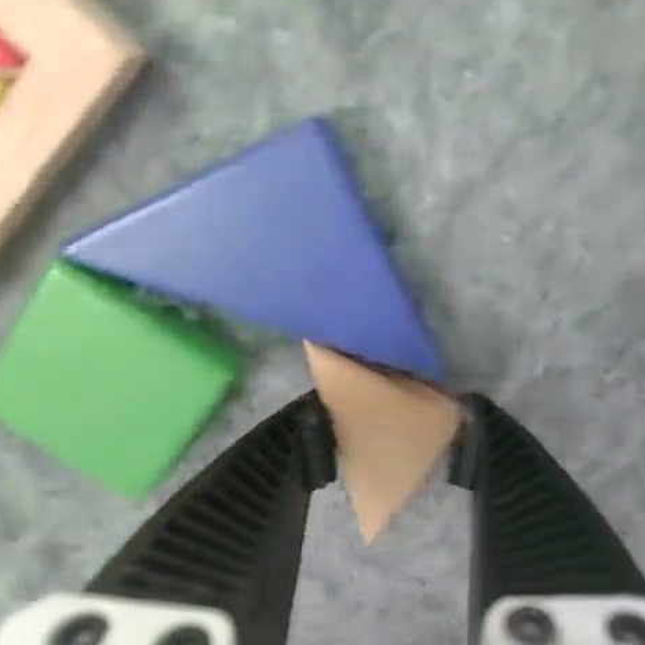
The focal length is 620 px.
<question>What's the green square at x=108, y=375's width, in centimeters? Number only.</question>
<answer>3.6</answer>
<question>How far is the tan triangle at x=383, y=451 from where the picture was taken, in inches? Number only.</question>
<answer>4.6</answer>
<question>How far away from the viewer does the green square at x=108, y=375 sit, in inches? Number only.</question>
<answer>4.4</answer>
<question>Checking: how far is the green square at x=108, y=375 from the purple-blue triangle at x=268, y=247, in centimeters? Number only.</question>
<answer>3.8</answer>
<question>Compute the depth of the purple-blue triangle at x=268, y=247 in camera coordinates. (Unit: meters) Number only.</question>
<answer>0.101</answer>
